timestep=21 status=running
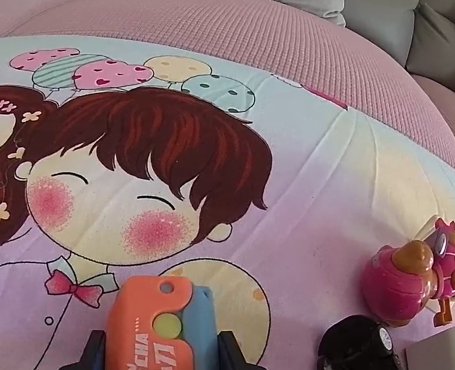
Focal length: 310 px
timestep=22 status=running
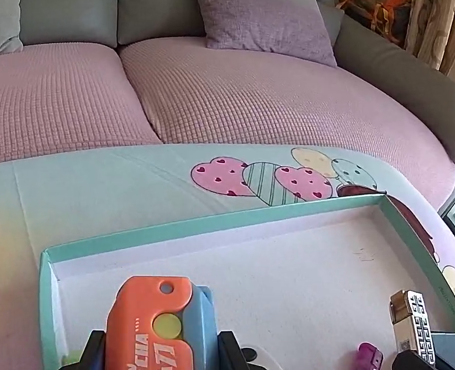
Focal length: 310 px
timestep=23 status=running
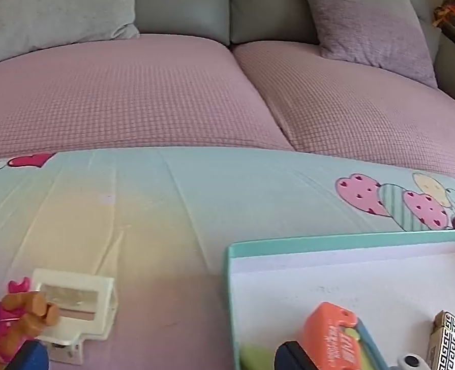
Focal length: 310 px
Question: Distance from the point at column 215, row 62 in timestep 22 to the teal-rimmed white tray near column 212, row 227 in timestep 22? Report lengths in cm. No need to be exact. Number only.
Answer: 47

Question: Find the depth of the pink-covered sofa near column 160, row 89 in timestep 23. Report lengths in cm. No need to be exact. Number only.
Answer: 42

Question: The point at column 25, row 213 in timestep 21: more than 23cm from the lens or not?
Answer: nope

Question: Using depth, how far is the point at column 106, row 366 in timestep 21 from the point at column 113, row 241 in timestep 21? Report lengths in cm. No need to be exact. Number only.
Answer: 6

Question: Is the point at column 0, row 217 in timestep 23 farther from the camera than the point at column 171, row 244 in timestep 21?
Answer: yep

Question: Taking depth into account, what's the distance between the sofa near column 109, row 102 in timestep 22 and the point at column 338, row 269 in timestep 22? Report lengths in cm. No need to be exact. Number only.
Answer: 35

